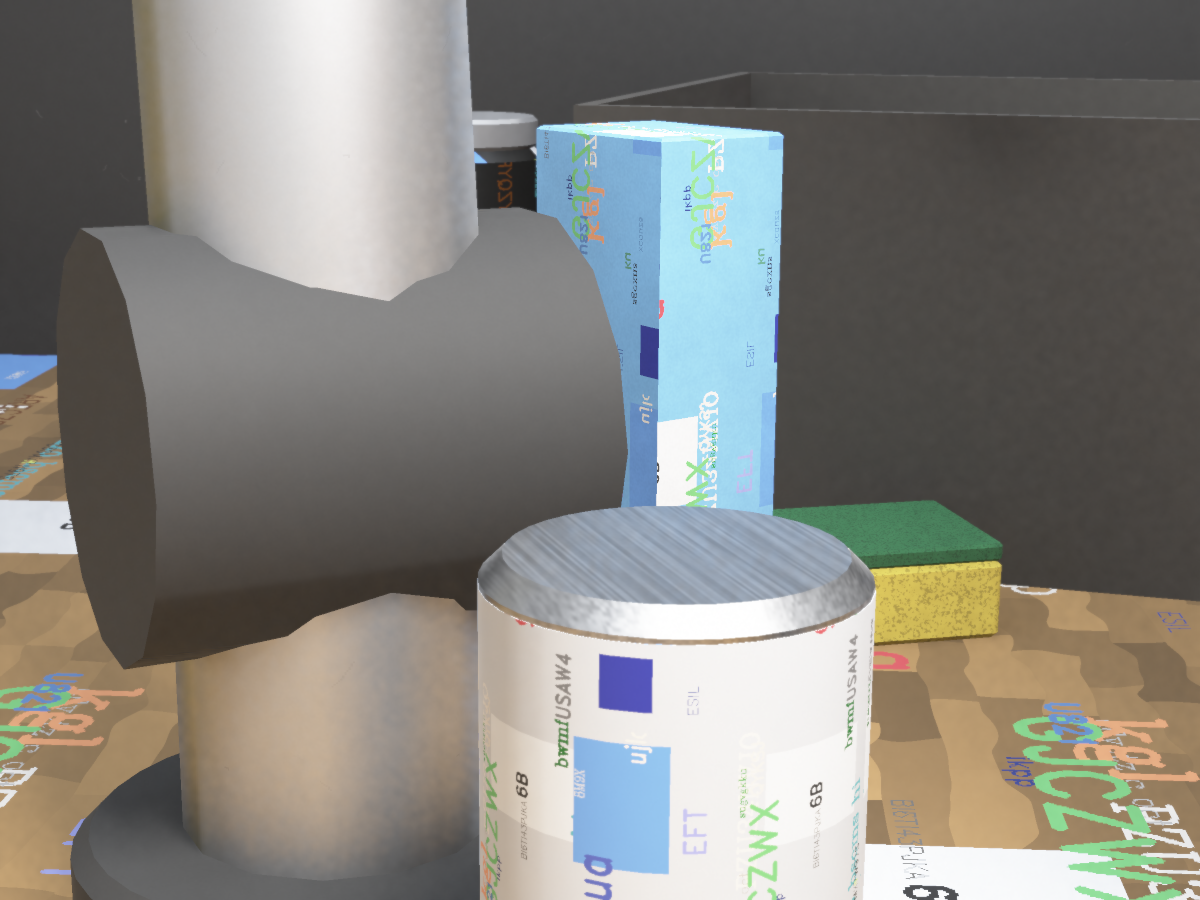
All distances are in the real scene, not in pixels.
- How far do you reckon point (382, 331) is from point (375, 278)?
- 1.1 cm.
- Depth-wise, point (375, 278) or point (733, 761): which comes first?
- Point (733, 761).
- How far back from the lens is point (473, 637)?
- 40.8 cm.
